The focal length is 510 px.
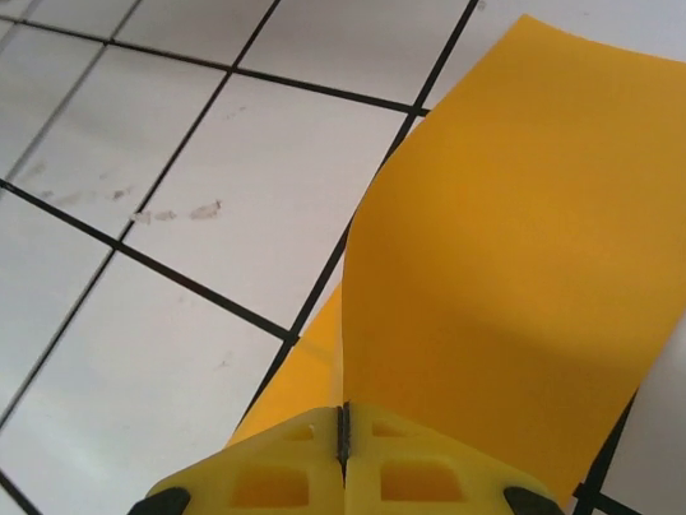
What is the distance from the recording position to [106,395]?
194mm

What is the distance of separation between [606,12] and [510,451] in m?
0.162

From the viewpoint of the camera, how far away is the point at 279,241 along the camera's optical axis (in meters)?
0.195

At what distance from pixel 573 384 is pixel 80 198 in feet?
0.745

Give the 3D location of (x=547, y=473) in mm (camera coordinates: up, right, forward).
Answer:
(-58, 55, 136)

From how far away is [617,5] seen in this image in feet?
0.611

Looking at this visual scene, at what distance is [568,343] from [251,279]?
11.1cm

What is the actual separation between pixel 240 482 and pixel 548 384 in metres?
0.105

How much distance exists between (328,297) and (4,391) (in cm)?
14.9

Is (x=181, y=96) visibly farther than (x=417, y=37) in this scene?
Yes

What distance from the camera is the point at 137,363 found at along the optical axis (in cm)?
19.5

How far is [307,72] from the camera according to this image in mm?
225

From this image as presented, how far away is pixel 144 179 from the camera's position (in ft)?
0.765

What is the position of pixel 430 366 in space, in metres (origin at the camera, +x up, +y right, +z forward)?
(-0.034, 0.027, 0.157)

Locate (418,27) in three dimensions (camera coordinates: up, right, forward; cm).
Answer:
(9.9, 3.2, 21.4)

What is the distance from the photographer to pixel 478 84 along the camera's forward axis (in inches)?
7.59

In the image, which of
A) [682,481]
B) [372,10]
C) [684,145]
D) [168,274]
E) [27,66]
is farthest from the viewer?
[27,66]

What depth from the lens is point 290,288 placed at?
0.185 metres

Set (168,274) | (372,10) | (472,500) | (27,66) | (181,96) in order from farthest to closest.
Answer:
(27,66) → (181,96) → (372,10) → (168,274) → (472,500)

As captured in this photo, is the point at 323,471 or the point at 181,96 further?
the point at 181,96

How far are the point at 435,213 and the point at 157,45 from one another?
193mm

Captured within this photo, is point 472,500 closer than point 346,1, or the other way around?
point 472,500

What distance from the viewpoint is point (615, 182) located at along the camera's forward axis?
16.0 cm
